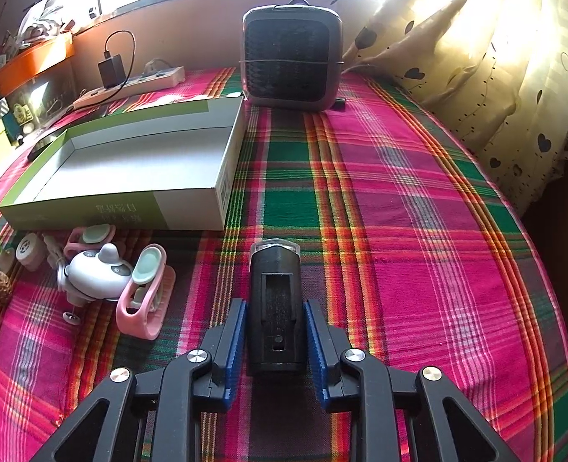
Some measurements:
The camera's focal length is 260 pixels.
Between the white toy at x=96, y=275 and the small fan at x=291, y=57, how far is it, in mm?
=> 271 mm
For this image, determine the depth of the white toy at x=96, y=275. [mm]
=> The depth is 107 mm.
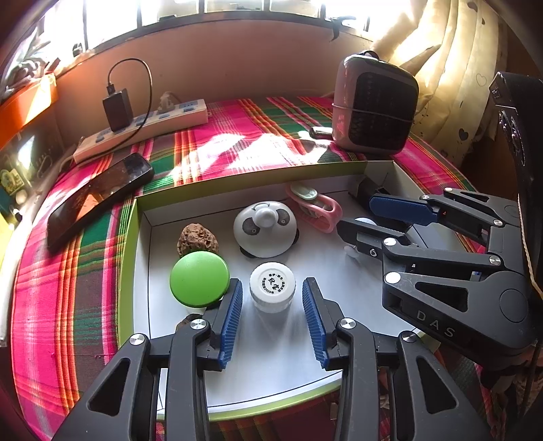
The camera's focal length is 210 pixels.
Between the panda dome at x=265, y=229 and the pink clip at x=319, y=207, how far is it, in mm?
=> 44 mm
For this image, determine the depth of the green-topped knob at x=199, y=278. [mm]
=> The depth is 102 mm.
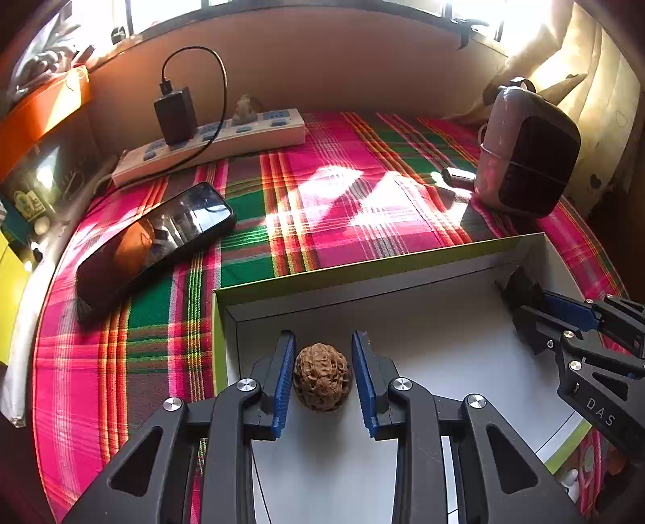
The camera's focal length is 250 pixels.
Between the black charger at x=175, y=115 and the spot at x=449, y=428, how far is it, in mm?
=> 345 mm
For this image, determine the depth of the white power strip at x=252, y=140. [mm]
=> The depth is 243 mm.
